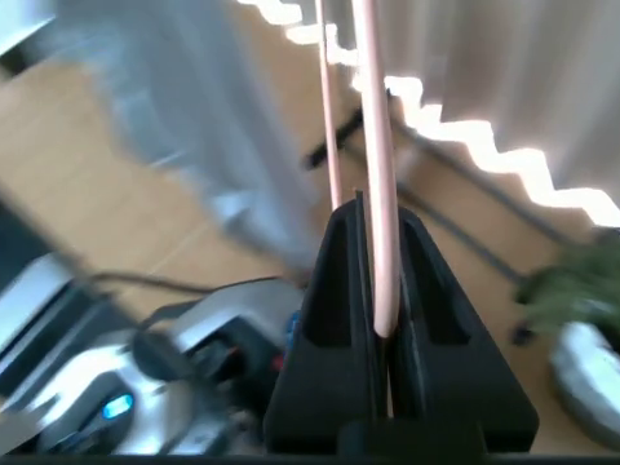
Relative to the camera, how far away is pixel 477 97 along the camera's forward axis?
1030 mm

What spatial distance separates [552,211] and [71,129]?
5.226 ft

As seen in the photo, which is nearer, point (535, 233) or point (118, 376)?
point (118, 376)

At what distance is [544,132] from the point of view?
0.953 meters

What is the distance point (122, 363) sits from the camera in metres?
0.433

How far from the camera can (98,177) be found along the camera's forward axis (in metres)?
1.442

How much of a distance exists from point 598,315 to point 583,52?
1.651 feet

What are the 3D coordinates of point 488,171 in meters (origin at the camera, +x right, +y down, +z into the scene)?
(0.511, -0.174, 1.156)

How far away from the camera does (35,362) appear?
0.463 meters

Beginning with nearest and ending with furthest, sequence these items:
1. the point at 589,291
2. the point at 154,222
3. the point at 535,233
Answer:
the point at 589,291 → the point at 535,233 → the point at 154,222

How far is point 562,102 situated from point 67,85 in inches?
65.48

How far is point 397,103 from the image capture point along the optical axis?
127.7 centimetres

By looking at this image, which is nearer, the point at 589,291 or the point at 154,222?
the point at 589,291

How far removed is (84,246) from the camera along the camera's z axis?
4.446 feet

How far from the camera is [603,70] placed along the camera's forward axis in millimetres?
722

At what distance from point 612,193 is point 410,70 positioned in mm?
593

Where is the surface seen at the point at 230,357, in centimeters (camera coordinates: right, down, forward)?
(-15.5, 24.8, 84.9)

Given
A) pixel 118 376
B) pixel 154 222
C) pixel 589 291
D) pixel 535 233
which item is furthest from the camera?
pixel 154 222

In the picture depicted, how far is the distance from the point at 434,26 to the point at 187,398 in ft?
2.995

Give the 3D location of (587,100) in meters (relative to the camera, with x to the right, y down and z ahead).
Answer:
(0.554, -0.265, 0.792)

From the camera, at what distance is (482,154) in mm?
1155

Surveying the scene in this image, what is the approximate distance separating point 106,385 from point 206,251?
0.820 m
